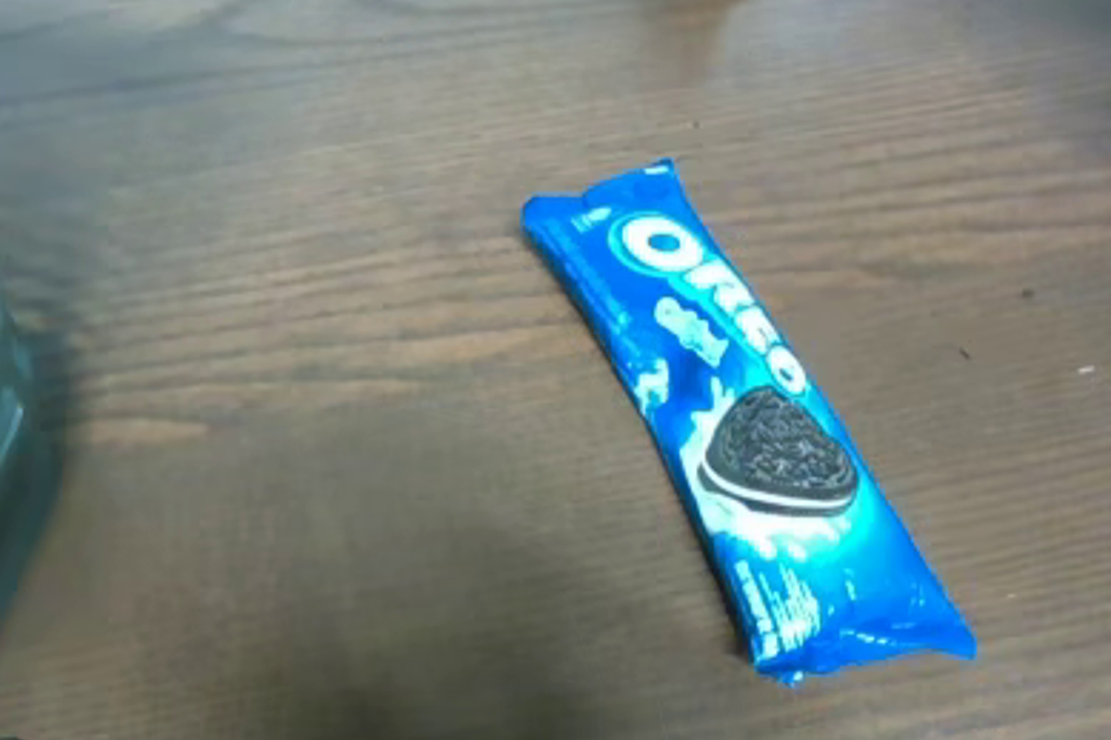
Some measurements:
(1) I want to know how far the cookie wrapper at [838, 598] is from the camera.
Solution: 24.2 cm
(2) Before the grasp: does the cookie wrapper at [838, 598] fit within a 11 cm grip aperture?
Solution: yes
